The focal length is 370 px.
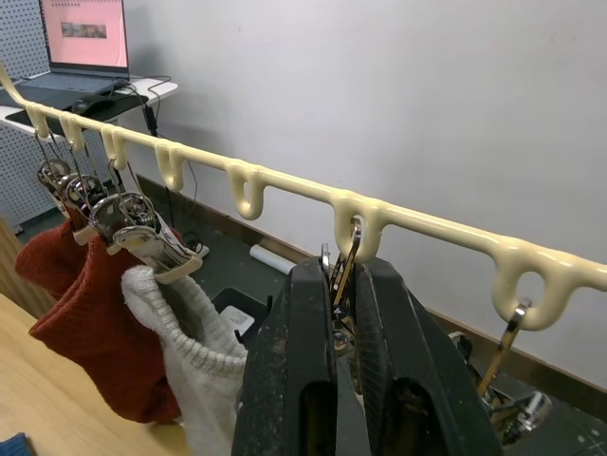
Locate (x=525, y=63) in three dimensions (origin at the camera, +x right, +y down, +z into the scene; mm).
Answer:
(403, -295, 669)

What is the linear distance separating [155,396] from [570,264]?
285 millimetres

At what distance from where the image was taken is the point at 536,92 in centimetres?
68.2

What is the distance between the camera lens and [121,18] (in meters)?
1.039

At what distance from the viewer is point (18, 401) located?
330mm

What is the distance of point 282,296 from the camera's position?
0.079 metres

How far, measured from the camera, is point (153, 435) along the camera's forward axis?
0.995ft

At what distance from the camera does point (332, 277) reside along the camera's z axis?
9.4 cm

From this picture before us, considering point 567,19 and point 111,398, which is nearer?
point 111,398

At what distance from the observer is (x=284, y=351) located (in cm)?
6.5

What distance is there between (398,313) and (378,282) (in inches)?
0.41

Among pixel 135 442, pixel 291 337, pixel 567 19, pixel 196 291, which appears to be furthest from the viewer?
pixel 567 19

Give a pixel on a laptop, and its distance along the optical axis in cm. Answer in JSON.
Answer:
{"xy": [85, 38], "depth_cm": 110.1}

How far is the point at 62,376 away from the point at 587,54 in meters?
0.874

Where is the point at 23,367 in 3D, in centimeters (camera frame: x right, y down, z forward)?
(-27.6, 13.8, 35.7)

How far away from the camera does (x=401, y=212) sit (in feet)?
0.315

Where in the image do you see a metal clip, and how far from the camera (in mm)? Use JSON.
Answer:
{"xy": [342, 283], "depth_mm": 92}

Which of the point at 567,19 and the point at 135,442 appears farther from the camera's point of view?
the point at 567,19

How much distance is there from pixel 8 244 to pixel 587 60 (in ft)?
2.985
